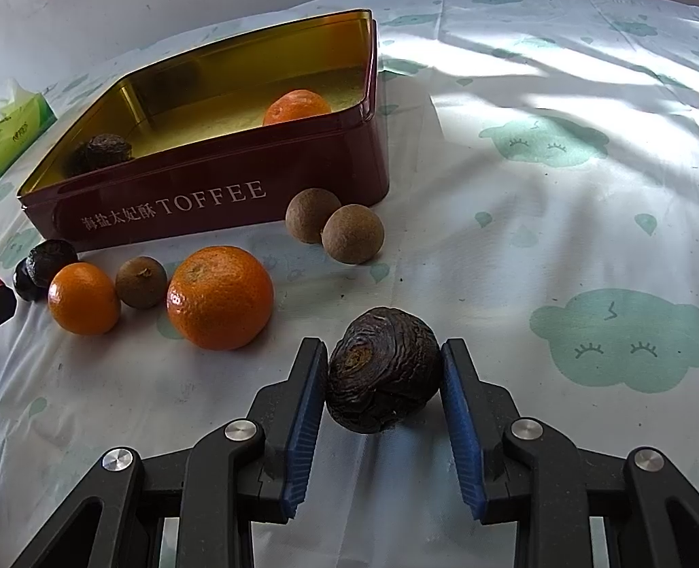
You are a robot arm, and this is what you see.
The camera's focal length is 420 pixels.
Point (172, 27) is farther from the camera than the dark wrinkled passion fruit @ (384, 379) by 22.5 inches.
From where the picture was taken, the tin @ (223, 197) is about 7.6 inches away.
The image puts point (587, 355) at a depth of 4.9 inches.
Of the two, point (527, 456) and point (645, 249), the one nearest the camera is point (527, 456).
Straight-line distance, the dark wrinkled passion fruit @ (384, 379) to point (553, 275): 3.3 inches.
